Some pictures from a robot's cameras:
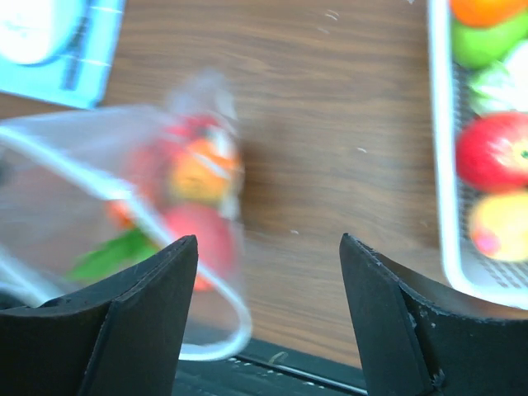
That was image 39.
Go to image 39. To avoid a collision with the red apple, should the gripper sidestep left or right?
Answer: Left
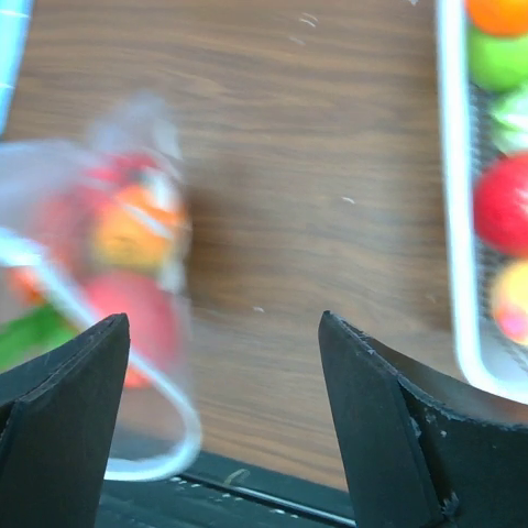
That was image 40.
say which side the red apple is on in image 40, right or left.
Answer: Right
